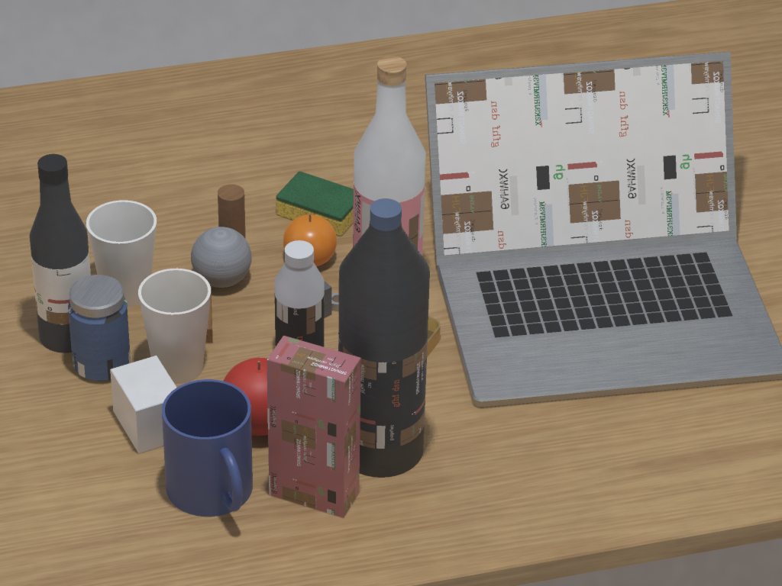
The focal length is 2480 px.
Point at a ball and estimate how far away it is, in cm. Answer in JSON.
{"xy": [221, 256], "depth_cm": 269.3}
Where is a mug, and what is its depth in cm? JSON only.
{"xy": [208, 447], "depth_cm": 240.3}
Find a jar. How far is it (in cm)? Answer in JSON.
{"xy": [98, 326], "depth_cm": 256.0}
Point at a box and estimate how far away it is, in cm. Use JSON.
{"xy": [314, 426], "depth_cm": 240.2}
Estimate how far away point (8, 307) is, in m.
2.706
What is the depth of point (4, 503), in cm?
247.3
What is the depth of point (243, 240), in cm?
271.3
